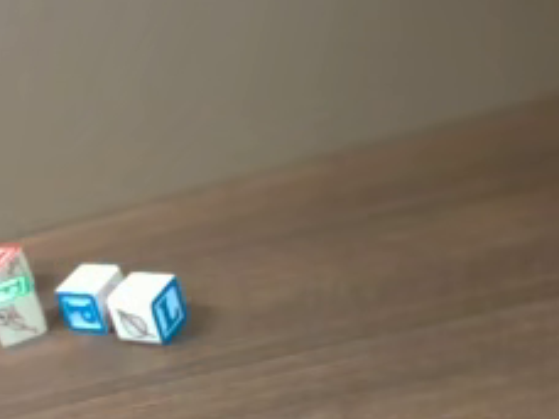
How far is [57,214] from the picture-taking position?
2.039ft

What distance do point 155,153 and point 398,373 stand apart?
0.30m

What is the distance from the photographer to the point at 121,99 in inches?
23.24

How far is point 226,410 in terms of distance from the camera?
1.276 ft

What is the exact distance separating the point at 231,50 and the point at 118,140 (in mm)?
110

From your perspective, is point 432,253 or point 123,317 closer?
point 123,317

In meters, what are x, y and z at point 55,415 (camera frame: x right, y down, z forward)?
(-0.119, 0.109, 0.410)

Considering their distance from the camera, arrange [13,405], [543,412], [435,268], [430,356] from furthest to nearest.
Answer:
[435,268]
[13,405]
[430,356]
[543,412]

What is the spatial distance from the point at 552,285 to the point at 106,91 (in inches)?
13.33

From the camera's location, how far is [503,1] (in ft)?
2.00

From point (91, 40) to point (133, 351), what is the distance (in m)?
0.24

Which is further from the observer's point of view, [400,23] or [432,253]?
[400,23]

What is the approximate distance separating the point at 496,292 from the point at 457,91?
0.24 meters

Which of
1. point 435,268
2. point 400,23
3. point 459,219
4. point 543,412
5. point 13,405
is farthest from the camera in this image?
point 400,23

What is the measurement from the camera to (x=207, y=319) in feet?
1.51

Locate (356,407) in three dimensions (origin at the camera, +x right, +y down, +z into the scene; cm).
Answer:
(3.5, 9.2, 37.3)

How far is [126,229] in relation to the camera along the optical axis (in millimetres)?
593

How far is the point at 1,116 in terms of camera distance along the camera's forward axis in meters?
0.58

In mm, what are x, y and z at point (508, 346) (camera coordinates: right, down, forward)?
(109, 66, 393)

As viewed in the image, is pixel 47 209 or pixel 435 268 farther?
pixel 47 209

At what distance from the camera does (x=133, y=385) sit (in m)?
0.42

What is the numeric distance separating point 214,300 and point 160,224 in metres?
0.13

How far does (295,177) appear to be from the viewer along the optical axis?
612 mm
